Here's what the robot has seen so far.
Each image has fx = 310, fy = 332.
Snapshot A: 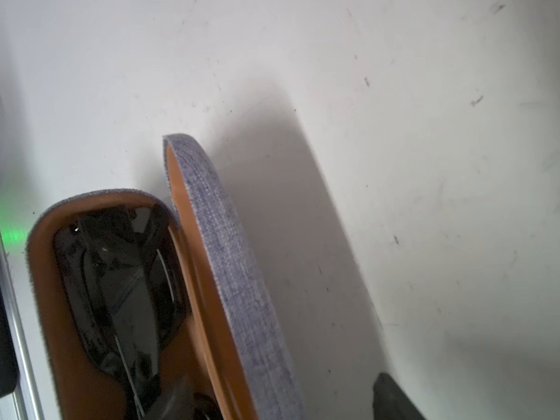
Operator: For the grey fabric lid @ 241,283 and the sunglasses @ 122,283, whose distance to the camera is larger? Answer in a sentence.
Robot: The sunglasses are more distant.
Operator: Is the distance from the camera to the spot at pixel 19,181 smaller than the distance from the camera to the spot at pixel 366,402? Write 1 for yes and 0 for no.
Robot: 0
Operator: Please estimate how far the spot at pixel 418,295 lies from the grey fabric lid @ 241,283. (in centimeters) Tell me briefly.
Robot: Roughly 7.3cm.
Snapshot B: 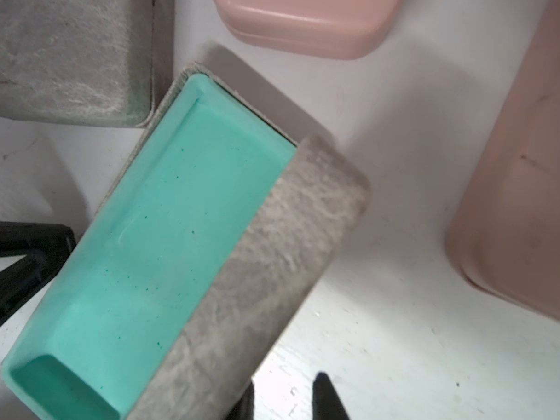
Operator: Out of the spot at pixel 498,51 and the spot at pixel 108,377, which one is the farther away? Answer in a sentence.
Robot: The spot at pixel 108,377 is further away.
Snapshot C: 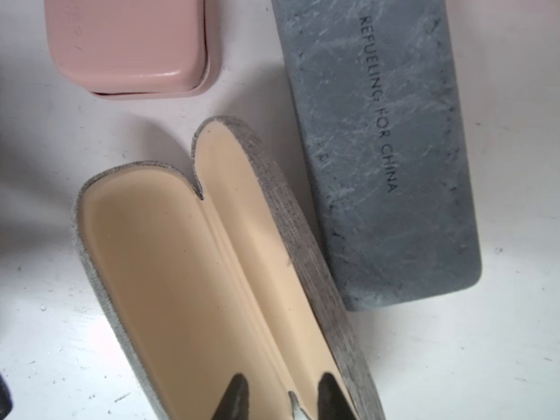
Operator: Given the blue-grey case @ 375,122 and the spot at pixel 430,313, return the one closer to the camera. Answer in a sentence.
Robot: The blue-grey case @ 375,122 is in front.
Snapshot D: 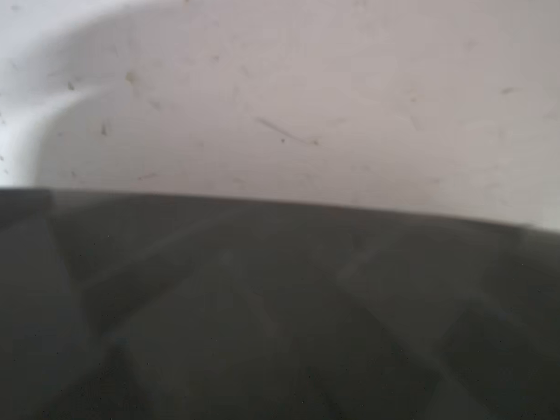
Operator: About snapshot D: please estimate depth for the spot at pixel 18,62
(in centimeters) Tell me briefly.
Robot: About 8.6cm from the camera.
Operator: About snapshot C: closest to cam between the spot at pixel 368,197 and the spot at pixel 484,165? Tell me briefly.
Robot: The spot at pixel 368,197.
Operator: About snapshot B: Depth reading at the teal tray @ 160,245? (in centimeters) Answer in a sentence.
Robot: I'd estimate 13.8cm.
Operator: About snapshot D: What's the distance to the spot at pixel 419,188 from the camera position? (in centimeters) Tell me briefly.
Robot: Estimated at 8.4cm.
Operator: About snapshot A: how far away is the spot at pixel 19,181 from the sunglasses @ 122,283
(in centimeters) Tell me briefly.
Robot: roughly 13.1cm
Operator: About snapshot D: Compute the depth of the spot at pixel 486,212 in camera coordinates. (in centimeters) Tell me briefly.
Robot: 8.4cm or so.
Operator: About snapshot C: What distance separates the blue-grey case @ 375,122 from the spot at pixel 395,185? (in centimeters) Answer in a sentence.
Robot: I'd say 2.6cm.
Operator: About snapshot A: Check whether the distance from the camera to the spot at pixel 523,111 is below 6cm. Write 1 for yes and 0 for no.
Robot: 0
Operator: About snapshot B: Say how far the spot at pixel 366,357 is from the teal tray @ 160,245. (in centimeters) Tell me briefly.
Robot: 10.6cm or so.
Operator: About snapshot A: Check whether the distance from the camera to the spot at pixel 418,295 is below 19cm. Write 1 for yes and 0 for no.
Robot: 1
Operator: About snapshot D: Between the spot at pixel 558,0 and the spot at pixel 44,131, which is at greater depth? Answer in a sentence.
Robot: The spot at pixel 44,131 is the farther one.
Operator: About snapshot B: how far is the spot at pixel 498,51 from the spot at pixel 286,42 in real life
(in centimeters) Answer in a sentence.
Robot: I'd say 8.6cm.
